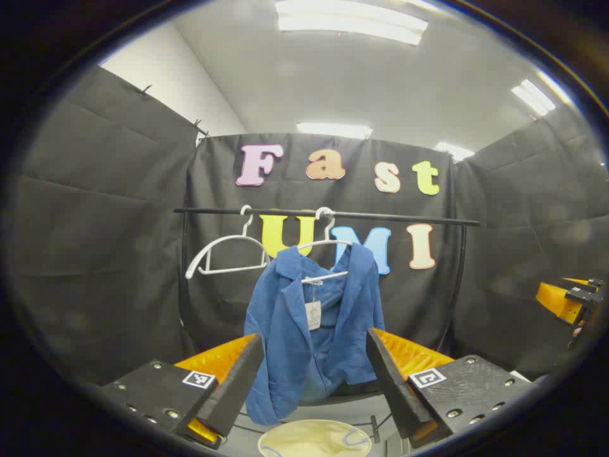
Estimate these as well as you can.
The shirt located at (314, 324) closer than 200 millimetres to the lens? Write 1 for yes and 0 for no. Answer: 0
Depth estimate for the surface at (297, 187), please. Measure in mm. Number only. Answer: 1218
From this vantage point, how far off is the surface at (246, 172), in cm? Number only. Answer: 125.0
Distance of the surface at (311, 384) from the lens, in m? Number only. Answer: 0.476
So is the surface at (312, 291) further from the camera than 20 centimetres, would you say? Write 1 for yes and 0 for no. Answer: 1
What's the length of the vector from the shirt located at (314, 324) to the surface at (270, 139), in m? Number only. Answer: 1.299
